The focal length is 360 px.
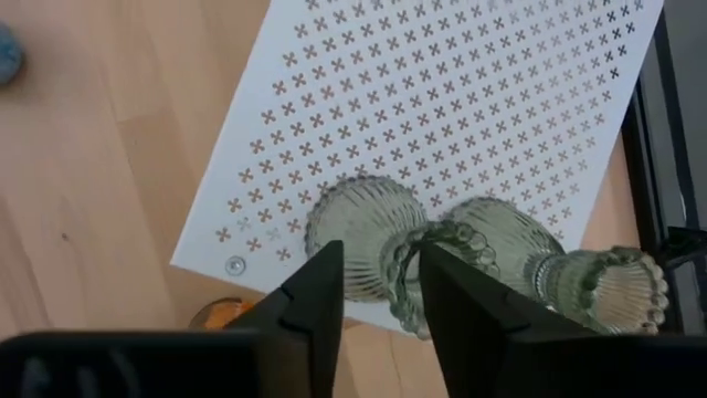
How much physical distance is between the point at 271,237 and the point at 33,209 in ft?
0.807

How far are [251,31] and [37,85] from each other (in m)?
0.180

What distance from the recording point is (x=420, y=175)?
20.3 cm

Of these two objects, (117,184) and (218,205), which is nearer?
(218,205)

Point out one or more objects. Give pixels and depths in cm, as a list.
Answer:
- white stand (464, 100): 20.8 cm

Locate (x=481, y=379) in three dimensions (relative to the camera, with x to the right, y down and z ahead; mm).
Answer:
(24, 34, 67)

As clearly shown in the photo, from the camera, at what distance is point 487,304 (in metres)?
0.067

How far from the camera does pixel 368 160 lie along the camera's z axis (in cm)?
19.6

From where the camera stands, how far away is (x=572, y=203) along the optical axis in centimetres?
22.7

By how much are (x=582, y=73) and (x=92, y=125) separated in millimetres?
374

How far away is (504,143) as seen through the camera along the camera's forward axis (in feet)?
0.704

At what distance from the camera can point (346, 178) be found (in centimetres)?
19.3

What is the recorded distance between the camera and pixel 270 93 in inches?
7.19

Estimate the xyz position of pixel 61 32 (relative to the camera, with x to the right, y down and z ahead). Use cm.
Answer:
(-23.9, -13.6, 29.2)

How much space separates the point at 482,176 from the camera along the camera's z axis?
212mm

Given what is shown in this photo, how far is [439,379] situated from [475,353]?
1.192 ft

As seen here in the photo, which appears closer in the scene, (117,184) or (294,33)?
(294,33)

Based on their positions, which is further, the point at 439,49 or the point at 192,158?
the point at 192,158
